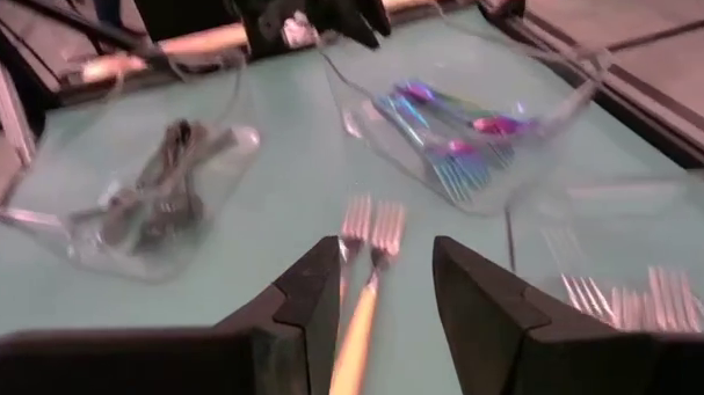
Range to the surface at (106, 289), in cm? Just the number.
36.2
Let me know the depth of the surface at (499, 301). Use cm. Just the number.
6.8
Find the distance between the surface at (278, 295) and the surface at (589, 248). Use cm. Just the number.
33.3
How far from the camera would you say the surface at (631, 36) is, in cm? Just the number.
194.3
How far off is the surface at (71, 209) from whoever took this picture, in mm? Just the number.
446
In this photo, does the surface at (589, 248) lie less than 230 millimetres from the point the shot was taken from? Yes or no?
No.
